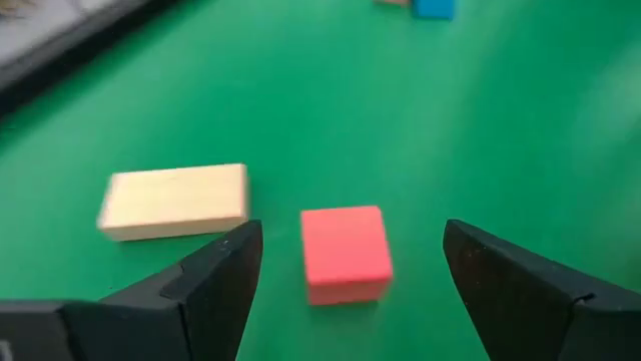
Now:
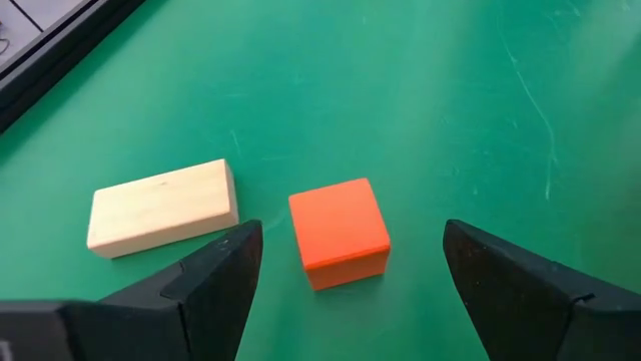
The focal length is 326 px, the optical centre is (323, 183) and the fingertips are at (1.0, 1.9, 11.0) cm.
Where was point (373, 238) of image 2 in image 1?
[376, 263]
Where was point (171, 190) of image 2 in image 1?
[188, 185]
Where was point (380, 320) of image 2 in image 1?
[374, 342]
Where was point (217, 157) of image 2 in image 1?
[234, 161]
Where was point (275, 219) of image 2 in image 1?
[283, 228]
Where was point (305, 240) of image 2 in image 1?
[312, 256]
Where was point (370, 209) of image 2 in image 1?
[377, 236]
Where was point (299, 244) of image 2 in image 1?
[306, 259]
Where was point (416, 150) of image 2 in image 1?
[427, 185]
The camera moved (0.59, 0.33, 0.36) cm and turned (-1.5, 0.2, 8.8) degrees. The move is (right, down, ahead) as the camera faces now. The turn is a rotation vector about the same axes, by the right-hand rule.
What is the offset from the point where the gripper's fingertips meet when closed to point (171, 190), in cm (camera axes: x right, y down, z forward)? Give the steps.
Same point in image 1: (188, 185)
Lens distortion: small
With the camera's turn undone = (188, 185) rotated by (1.5, -0.2, -8.8) degrees = (188, 197)
Shift in x = 188 - 171 = 17 px
Pixels from centre = 188 - 323 = -135 px
Depth = (focal length * move right - pixels from centre * move ahead) / shift = (326 * 0.59 - (-135) * 0.36) / 17 = (192.34 - (-48.6)) / 17 = 240.94 / 17 = 14.2 cm
Right of the camera = (x - centre x) * depth / focal length = (171 - 323) * 14.2 / 326 = -6.6 cm
Down from the camera = (y - centre y) * depth / focal length = (190 - 183) * 14.2 / 326 = 0.3 cm
From the fingertips = (right, down, depth) - fingertips = (-6.6, 0.3, 14.2) - (1.0, 1.9, 11.0) = (-7.6, -1.6, 3.2) cm
Between the fingers? no
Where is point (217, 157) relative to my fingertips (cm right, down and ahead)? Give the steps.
Same point in image 1: (234, 161)
Lens distortion: small
With the camera's turn undone = (234, 161) rotated by (1.5, -0.2, -8.8) degrees = (230, 166)
Shift in x = 230 - 217 = 13 px
Pixels from centre = 230 - 323 = -93 px
Depth = (focal length * move right - pixels from centre * move ahead) / shift = (326 * 0.59 - (-93) * 0.36) / 13 = (192.34 - (-33.48)) / 13 = 225.82 / 13 = 17.4 cm
Right of the camera = (x - centre x) * depth / focal length = (217 - 323) * 17.4 / 326 = -5.7 cm
Down from the camera = (y - centre y) * depth / focal length = (157 - 183) * 17.4 / 326 = -1.4 cm
From the fingertips = (right, down, depth) - fingertips = (-5.7, -1.4, 17.4) - (1.0, 1.9, 11.0) = (-6.7, -3.3, 6.4) cm
Between the fingers? no
